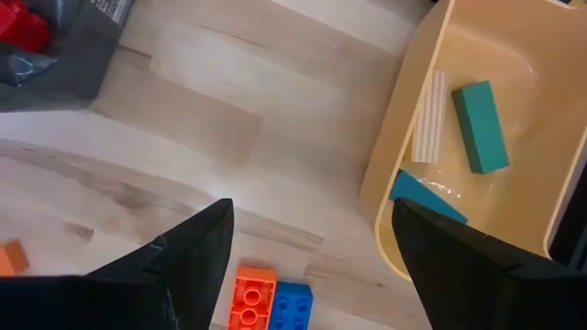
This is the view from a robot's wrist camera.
At full length, the green block at (473,101) measures close to 7.2 centimeters.
The camera is separated from the wooden block at (426,134) by 23.5 centimeters.
Going straight from the red block at (253,291) to the wooden block at (426,134) covers 18.5 centimeters.
The green block at (473,101) sits 23.5 centimeters from the camera.
